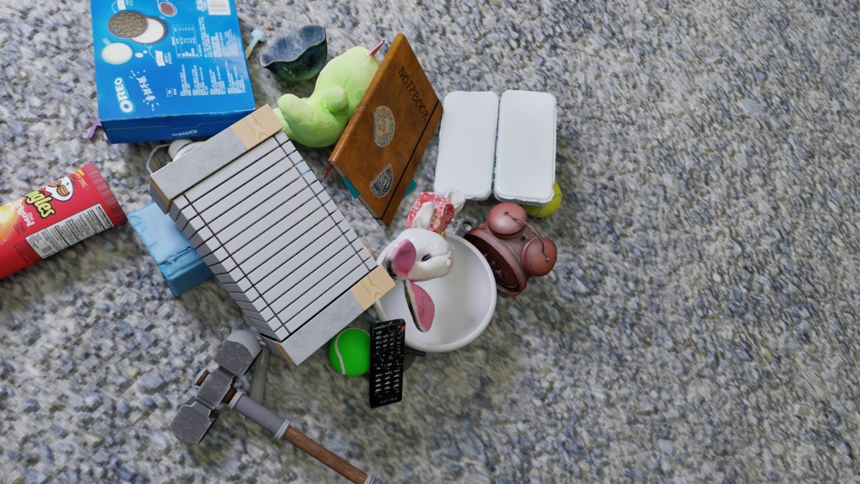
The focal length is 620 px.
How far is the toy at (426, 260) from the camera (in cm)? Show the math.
Edge pixels: (462, 194), (415, 327)
Real size ≈ 18.5 cm
Size in pixels = sqrt((462 - 415)^2 + (327 - 194)^2) = 141 px
Depth = focal length * real size / size in pixels = 620 * 18.5 / 141 = 81.3 cm
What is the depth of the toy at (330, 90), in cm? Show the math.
Edge pixels: (279, 119), (384, 42)
Real size ≈ 19.1 cm
Size in pixels = sqrt((384 - 279)^2 + (119 - 42)^2) = 130 px
Depth = focal length * real size / size in pixels = 620 * 19.1 / 130 = 91.1 cm
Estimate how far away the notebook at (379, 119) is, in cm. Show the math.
Edge pixels: (402, 34), (387, 225)
Real size ≈ 28.3 cm
Size in pixels = sqrt((402 - 387)^2 + (225 - 34)^2) = 192 px
Depth = focal length * real size / size in pixels = 620 * 28.3 / 192 = 91.4 cm
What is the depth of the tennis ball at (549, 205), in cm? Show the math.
Edge pixels: (527, 214), (561, 191)
Real size ≈ 6.6 cm
Size in pixels = sqrt((561 - 527)^2 + (214 - 191)^2) = 41 px
Depth = focal length * real size / size in pixels = 620 * 6.6 / 41 = 99.8 cm
